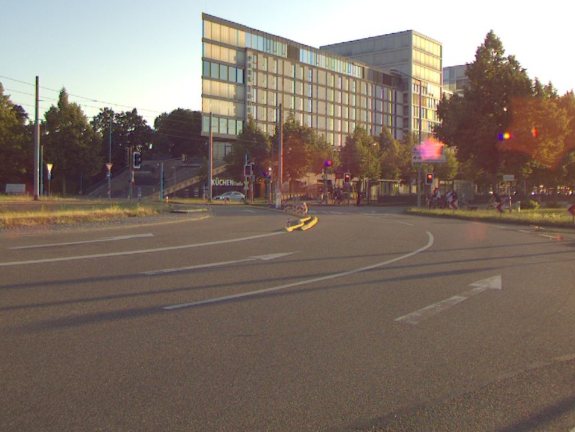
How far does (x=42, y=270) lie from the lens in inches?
352

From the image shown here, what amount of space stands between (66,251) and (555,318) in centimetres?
833

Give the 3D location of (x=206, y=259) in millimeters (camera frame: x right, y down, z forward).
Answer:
(-1551, 784, 11135)

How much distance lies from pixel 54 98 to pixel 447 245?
205 feet

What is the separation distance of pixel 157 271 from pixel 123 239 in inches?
183

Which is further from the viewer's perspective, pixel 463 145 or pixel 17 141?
pixel 17 141

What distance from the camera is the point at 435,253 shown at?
14076 mm

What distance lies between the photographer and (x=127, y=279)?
8567 mm

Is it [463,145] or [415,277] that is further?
[463,145]

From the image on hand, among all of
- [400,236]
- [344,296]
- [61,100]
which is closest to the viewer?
[344,296]

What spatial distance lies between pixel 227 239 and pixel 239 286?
20.8 ft

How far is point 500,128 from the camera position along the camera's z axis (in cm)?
5201

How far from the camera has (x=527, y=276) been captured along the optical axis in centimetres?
1127

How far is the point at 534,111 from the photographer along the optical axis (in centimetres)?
5299

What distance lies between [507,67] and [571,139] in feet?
66.9

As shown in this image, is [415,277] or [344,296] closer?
[344,296]

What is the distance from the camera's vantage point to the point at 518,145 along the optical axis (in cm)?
5239

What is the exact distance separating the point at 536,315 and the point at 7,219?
13562 mm

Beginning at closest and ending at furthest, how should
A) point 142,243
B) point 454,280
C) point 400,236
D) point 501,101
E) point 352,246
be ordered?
1. point 454,280
2. point 142,243
3. point 352,246
4. point 400,236
5. point 501,101

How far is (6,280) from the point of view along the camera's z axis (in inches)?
318

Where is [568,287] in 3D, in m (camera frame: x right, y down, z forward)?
(4.28, 1.05, 10.10)

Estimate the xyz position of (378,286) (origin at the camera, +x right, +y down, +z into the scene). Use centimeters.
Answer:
(131, 100, 921)

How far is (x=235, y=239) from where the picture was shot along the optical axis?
48.3 ft
